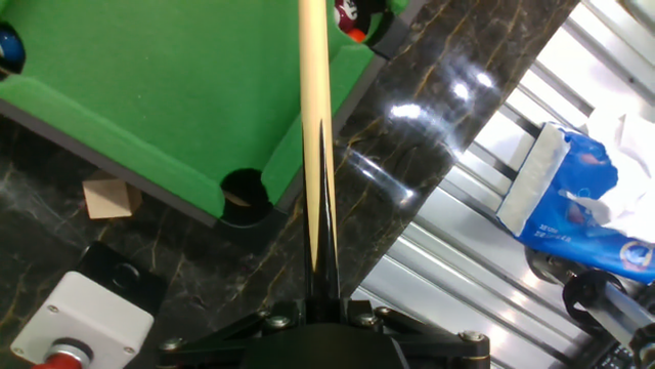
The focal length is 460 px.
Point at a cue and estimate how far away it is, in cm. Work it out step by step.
Position in the image: (321, 270)
Edges: (303, 151), (331, 149)
Apparent size = sqrt((331 - 303)**2 + (151 - 149)**2) = 28 px
Actual size ~ 1.0 cm
Distance from the camera = focal length * actual size / apparent size = 460 * 1.0 / 28 = 16.4 cm
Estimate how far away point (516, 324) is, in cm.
45.4
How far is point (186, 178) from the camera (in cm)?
30.0
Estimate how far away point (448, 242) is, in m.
0.42
